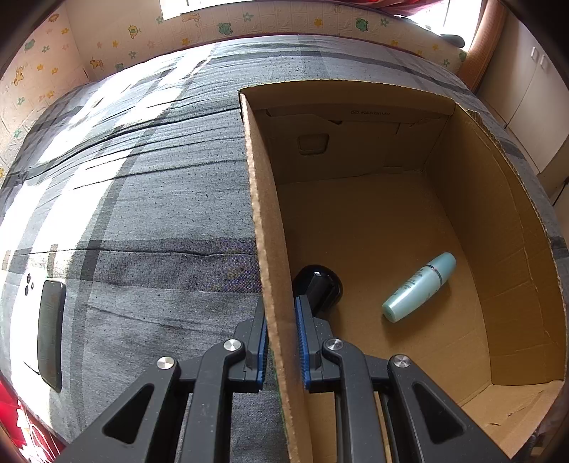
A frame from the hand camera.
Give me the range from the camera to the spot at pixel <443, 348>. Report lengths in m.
0.148

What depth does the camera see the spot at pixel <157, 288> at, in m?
0.183

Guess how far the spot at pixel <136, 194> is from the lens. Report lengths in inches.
9.3

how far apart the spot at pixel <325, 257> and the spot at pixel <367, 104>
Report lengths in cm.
14.1

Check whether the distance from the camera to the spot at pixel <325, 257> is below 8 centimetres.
no

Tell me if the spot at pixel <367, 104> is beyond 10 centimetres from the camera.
yes

